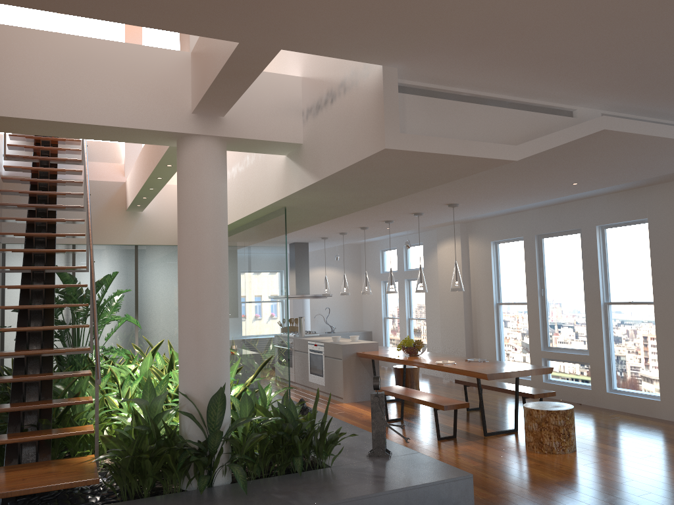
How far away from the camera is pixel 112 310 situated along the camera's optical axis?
6.78 metres

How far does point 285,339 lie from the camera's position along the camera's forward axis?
4.76m

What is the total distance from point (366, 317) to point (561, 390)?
5709 millimetres

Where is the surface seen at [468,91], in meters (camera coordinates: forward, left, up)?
(3.44, -0.78, 0.95)

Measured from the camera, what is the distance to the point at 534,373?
605cm

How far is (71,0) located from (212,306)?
195 cm

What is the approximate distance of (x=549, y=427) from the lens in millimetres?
5423

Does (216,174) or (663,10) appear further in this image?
(216,174)

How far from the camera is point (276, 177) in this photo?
454 centimetres

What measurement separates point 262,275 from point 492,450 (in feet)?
9.07

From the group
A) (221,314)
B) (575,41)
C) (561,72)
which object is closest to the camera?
(575,41)

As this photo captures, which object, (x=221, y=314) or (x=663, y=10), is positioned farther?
(x=221, y=314)

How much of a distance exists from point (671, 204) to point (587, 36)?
4.68 m

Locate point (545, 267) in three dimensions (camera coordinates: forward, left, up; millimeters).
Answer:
(8452, -3017, -214)

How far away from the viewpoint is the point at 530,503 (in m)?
4.17

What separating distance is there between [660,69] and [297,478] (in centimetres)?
321

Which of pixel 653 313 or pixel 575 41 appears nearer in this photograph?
pixel 575 41

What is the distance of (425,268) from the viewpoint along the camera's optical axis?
11103 millimetres

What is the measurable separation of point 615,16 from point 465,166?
116 cm

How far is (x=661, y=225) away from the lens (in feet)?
22.1

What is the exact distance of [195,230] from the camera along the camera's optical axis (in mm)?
3711

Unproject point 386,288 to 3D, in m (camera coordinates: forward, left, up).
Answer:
(12.65, -1.06, -0.78)

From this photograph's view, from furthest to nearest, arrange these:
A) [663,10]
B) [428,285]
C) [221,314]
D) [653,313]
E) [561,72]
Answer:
[428,285]
[653,313]
[221,314]
[561,72]
[663,10]
